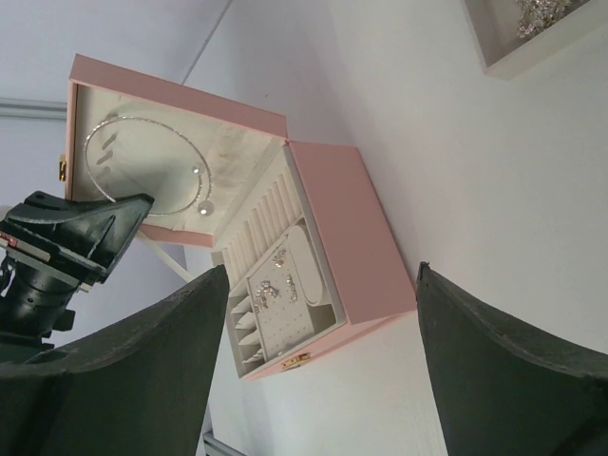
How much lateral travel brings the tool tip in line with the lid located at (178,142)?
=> 13.4 cm to the left
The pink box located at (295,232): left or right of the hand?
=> left
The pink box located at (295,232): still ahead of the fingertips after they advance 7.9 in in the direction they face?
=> no
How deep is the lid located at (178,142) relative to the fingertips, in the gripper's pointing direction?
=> 21.8 cm
